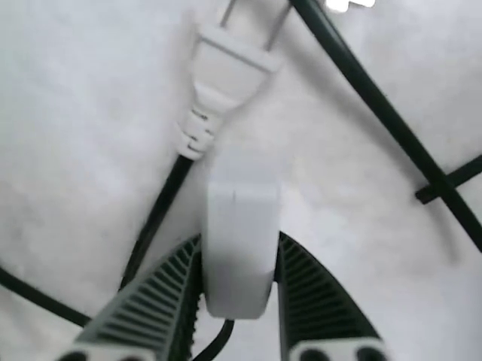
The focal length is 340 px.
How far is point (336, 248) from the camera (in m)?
0.127
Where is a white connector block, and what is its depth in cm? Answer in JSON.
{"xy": [242, 210], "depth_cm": 9.3}
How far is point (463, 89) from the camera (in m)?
0.101
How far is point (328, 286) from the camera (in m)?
0.094
